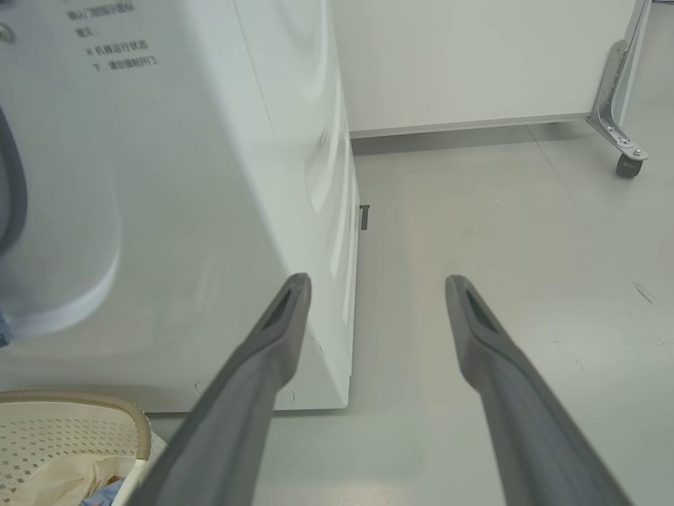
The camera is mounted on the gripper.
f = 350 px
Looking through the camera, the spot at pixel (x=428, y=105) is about 77.2 cm away.
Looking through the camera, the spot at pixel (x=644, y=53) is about 117.9 cm away.
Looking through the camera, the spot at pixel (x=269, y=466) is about 42.8 cm away.
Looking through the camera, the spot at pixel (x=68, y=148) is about 20.3 cm away.
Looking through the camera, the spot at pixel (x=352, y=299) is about 53.9 cm away.
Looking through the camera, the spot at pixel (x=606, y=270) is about 54.8 cm away.
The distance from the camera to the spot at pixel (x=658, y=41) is 125.7 cm.
